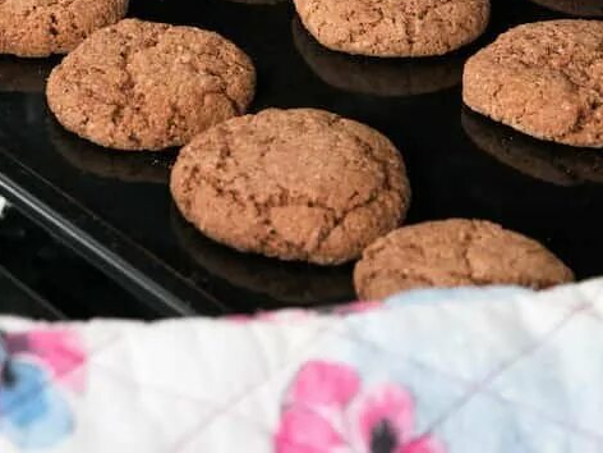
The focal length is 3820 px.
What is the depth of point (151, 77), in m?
1.25
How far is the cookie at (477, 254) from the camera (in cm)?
115.8
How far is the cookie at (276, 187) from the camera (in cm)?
119.6
